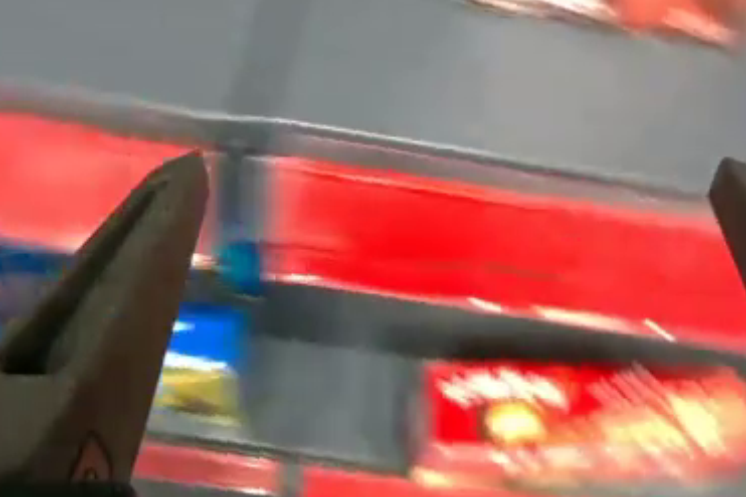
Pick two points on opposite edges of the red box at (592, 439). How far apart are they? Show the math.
Real size ≈ 8.8 cm
Endpoints: (591, 485), (594, 366)
Apparent size = √((594 - 591)² + (485 - 366)²) = 119 px
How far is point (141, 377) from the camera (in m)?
0.093
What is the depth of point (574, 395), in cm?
45.7
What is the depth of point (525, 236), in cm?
19.3
